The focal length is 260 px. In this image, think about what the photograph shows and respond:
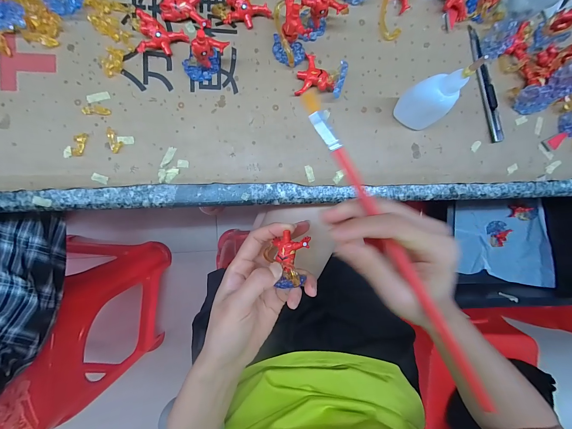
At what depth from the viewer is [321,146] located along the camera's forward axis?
286mm

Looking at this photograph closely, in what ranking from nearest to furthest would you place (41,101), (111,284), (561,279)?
1. (41,101)
2. (561,279)
3. (111,284)

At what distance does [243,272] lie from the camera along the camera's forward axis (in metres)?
0.248

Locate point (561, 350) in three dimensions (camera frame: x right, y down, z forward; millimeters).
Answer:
(1302, 642, 1211)

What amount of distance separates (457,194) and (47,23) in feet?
1.563

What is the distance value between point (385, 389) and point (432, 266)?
237 mm

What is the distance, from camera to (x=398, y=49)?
0.978ft

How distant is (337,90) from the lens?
265 mm

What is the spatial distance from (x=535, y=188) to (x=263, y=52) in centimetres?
37.6

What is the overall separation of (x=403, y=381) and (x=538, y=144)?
349 millimetres

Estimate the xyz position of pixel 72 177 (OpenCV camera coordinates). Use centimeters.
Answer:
(-21.3, -3.7, 25.5)

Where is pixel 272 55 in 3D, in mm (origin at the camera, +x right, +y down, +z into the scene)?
(-15, -173, 279)

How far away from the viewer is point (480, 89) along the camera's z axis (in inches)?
11.98

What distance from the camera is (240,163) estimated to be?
0.276 metres

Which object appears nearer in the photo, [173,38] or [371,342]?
[173,38]

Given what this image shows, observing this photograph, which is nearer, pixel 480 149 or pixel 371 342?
pixel 480 149

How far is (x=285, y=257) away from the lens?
0.788 feet

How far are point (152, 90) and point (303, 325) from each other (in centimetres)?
34.3

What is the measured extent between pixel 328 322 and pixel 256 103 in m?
0.313

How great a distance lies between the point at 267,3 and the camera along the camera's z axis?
275 mm

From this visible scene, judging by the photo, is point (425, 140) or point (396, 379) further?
point (396, 379)

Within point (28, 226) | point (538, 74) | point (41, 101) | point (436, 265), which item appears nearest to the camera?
point (436, 265)

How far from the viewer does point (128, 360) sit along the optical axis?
30.50 inches
